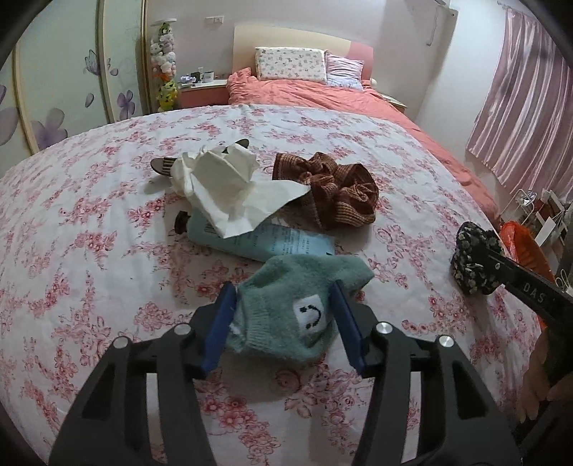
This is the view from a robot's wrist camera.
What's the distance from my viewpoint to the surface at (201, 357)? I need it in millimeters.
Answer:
64
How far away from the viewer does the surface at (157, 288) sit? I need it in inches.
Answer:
5.1
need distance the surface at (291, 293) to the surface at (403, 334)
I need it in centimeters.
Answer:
5.9
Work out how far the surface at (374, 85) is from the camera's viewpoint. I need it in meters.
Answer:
1.990
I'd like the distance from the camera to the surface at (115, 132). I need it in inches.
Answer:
11.0
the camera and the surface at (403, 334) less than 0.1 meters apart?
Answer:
yep
